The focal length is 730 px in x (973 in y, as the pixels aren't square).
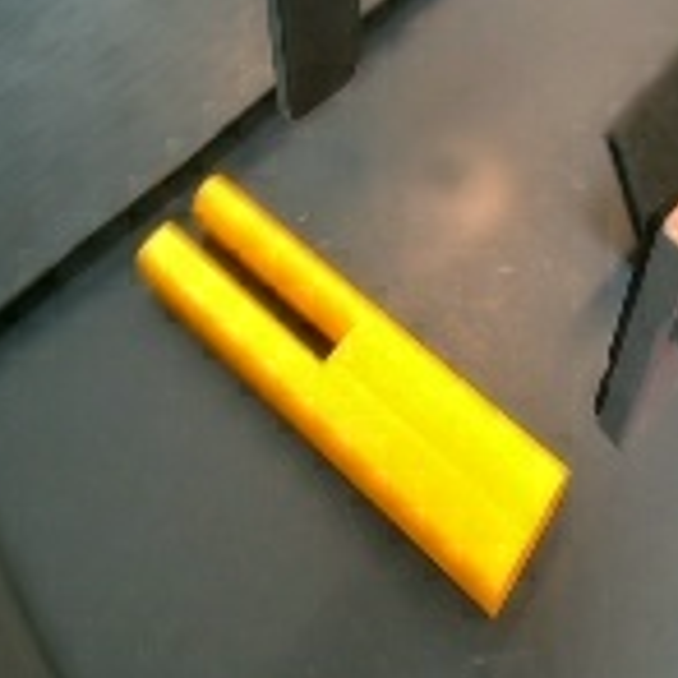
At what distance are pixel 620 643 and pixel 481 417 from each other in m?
0.062

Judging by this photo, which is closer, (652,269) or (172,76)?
(652,269)

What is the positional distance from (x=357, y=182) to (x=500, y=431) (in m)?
0.105

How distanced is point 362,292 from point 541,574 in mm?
97

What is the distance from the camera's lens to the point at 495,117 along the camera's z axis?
11.48 inches

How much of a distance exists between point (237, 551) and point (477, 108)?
16.6cm

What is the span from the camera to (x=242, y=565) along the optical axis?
0.216 meters

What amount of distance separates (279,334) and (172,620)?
0.072m

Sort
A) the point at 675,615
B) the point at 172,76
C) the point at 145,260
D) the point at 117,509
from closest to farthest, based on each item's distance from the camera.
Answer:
the point at 675,615 < the point at 117,509 < the point at 145,260 < the point at 172,76

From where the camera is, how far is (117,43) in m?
0.273

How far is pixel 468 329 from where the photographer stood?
0.246m

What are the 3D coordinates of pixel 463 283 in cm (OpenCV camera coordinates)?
(4.5, -1.5, 25.5)

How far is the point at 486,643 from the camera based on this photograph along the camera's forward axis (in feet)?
0.648

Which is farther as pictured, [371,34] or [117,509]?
[371,34]

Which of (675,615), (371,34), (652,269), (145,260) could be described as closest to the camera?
(652,269)

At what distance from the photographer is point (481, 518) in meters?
0.198

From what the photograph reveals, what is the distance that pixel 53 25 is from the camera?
264 mm

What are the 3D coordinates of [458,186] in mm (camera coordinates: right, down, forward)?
(47, -44, 276)

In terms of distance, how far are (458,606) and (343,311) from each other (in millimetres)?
79

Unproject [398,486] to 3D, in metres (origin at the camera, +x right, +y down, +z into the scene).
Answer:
(0.017, 0.032, 0.206)

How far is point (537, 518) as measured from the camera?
0.645 ft

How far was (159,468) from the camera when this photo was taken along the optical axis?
23.4 centimetres

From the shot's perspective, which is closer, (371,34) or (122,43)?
(122,43)
